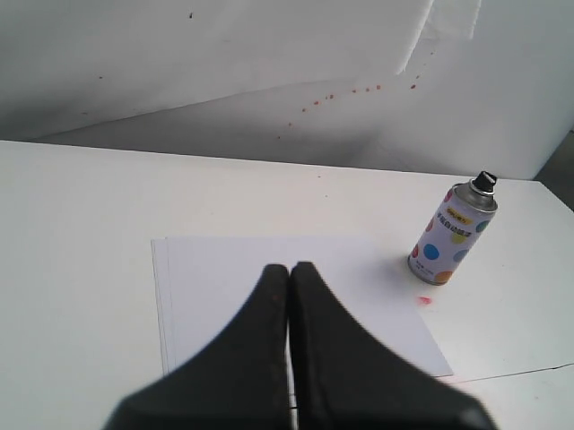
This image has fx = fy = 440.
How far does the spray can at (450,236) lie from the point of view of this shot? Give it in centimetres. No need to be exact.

56 cm

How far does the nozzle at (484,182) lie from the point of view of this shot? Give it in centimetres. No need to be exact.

54 cm

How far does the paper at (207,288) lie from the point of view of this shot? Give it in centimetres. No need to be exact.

50 cm

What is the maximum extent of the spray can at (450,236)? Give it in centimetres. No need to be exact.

17 cm

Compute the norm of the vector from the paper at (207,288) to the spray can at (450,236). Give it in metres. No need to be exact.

0.31 m

